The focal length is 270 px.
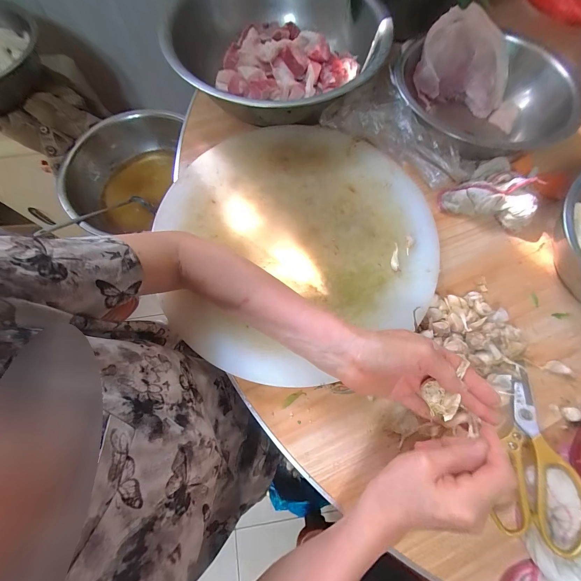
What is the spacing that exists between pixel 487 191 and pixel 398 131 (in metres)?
0.17

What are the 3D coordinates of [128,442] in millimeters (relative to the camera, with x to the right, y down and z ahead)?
(-129, 122, 214)

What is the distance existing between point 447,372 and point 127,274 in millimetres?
319

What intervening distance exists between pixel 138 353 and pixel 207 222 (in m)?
0.22

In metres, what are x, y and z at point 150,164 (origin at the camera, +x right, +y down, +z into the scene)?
(-0.393, -0.353, 0.750)

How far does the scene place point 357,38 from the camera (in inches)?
19.06

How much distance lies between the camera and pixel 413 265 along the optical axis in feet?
1.25

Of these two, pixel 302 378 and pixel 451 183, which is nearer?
pixel 302 378

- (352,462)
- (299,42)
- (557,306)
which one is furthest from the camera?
(299,42)

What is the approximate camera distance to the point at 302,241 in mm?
395

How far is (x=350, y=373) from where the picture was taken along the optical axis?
0.860 ft

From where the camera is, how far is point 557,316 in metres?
0.39

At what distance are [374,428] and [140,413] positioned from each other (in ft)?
0.91

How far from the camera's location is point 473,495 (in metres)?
0.22

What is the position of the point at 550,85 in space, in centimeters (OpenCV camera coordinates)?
(40.8, -32.2, 42.1)

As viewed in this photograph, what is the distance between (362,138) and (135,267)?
396 millimetres

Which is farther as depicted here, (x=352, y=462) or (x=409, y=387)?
(x=352, y=462)

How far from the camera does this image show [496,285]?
0.40 metres

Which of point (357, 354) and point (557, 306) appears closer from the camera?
point (357, 354)

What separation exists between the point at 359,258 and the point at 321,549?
343mm

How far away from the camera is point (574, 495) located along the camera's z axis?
290 mm

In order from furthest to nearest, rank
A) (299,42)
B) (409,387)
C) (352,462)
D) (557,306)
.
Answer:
1. (299,42)
2. (557,306)
3. (352,462)
4. (409,387)

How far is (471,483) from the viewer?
224mm
